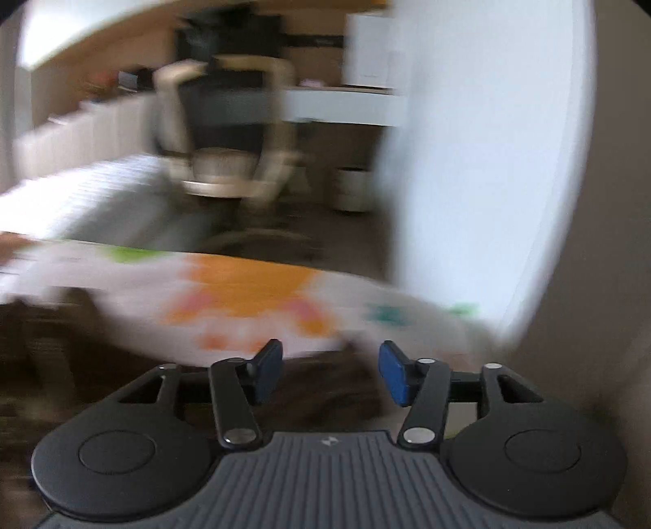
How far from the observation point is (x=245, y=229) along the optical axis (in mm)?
1313

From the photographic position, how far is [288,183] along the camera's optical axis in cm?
109.1

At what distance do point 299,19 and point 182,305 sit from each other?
1805 millimetres

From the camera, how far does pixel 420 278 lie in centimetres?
105.3

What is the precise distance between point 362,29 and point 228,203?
1.11 m

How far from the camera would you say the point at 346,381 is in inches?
10.24

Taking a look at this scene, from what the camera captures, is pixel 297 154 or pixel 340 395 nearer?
pixel 340 395

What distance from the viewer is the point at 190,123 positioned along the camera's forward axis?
911 millimetres

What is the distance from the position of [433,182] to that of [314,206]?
1.08 metres

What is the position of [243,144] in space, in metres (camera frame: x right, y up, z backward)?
(-0.310, 0.464, -0.970)

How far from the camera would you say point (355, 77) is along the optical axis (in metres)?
1.28

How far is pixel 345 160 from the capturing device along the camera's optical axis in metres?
1.71

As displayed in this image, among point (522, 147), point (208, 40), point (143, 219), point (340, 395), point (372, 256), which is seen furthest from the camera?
point (372, 256)

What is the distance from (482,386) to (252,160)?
41.75 inches

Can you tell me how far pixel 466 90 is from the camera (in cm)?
60.1

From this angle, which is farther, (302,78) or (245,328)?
(302,78)

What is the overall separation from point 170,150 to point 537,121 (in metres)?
1.14

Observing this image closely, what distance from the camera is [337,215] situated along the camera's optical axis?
1.81m

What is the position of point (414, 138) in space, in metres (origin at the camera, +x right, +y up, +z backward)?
(0.299, 0.496, -0.993)

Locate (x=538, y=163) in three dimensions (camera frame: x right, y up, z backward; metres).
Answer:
(0.360, 0.194, -0.411)

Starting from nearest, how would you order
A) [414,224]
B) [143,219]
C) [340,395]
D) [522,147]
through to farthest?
[340,395]
[522,147]
[143,219]
[414,224]

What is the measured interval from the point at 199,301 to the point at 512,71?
0.66 metres

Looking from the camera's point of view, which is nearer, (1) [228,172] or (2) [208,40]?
(2) [208,40]
